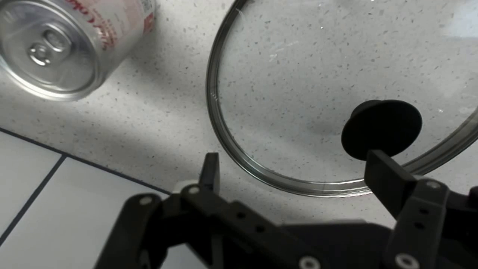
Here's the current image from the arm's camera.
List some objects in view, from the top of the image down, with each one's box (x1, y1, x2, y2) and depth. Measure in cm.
1. silver soda can: [0, 0, 155, 101], 13.1 cm
2. glass pot lid: [207, 0, 478, 197], 25.3 cm

